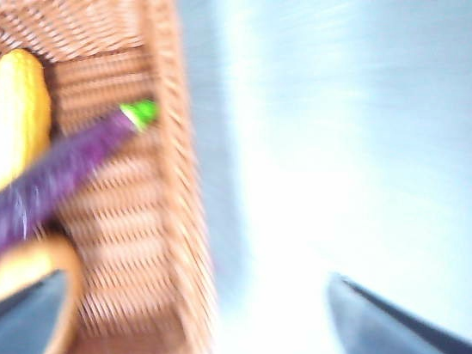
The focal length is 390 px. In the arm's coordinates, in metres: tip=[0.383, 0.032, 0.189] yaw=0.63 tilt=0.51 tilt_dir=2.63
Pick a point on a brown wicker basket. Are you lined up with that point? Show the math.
Brown wicker basket: pixel (107, 51)
Where the gripper would land: (252, 257)
Offset right in the picture ≈ -0.112 m
Offset up in the picture ≈ 0.162 m
Picture right, in the arm's axes = (cos(yaw), sin(yaw)) = (cos(0.63), sin(0.63)) = (0.808, 0.589)
Picture up, in the arm's axes = (-sin(yaw), cos(yaw)) = (-0.589, 0.808)
Move = offset right · picture right + offset up · picture up = -0.112 · (0.808, 0.589) + 0.162 · (-0.589, 0.808) = (-0.186, 0.065) m
Target = tip + move = (0.383, 0.032) + (-0.186, 0.065) = (0.197, 0.097) m
Distance to move = √((-0.186)² + 0.065²) = 0.197 m
Lined up (within 0.02 m)? 0.197 ≥ 0.02, so no
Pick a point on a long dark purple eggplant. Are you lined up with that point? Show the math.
Long dark purple eggplant: pixel (3, 221)
Where the gripper would land: (252, 257)
Offset right in the picture ≈ -0.150 m
Offset up in the picture ≈ 0.024 m
Picture right, in the arm's axes = (cos(yaw), sin(yaw)) = (cos(0.63), sin(0.63)) = (0.808, 0.589)
Picture up, in the arm's axes = (-sin(yaw), cos(yaw)) = (-0.589, 0.808)
Move = offset right · picture right + offset up · picture up = -0.150 · (0.808, 0.589) + 0.024 · (-0.589, 0.808) = (-0.135, -0.069) m
Target = tip + move = (0.383, 0.032) + (-0.135, -0.069) = (0.248, -0.037) m
Distance to move = √((-0.135)² + (-0.069)²) = 0.152 m
Lined up (within 0.02 m)? 0.152 ≥ 0.02, so no
